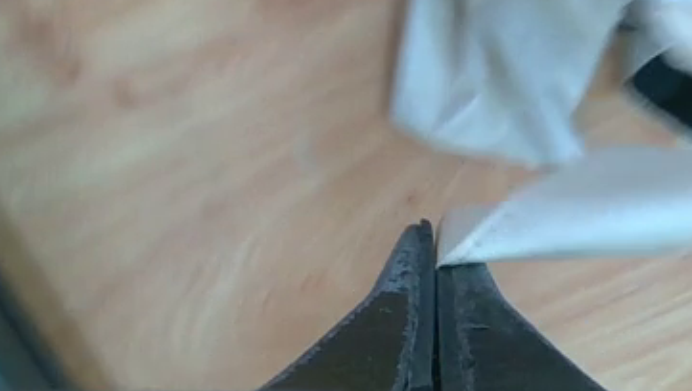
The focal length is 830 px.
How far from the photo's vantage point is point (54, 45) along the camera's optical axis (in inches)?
11.50

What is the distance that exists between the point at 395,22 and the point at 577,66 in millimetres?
66

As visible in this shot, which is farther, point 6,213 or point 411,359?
point 6,213

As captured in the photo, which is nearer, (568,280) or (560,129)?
(560,129)

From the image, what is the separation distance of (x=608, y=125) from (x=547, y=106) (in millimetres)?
36

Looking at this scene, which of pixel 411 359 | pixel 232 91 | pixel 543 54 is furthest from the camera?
pixel 232 91

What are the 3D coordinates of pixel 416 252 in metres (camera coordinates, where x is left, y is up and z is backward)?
(-0.012, -0.009, -0.132)

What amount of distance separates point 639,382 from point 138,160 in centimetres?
20.5

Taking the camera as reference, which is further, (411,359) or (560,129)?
(560,129)

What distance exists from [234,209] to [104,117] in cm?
5.4

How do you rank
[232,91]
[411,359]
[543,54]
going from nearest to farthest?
[411,359] < [543,54] < [232,91]

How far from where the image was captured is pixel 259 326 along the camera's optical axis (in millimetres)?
309

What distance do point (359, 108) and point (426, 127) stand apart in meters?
0.026

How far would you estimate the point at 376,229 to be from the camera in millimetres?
304

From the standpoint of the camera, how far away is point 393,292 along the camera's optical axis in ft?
0.368

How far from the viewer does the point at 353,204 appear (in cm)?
30.3

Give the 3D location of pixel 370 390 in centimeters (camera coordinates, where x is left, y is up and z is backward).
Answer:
(-0.3, -1.9, -8.2)

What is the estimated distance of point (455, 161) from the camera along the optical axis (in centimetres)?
30.1

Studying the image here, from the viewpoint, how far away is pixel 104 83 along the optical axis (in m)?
0.294

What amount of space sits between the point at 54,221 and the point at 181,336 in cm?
5.9

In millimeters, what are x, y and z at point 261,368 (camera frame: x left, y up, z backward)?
(30, -63, -311)

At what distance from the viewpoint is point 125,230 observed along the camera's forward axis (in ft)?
0.991

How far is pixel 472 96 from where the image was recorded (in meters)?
0.284
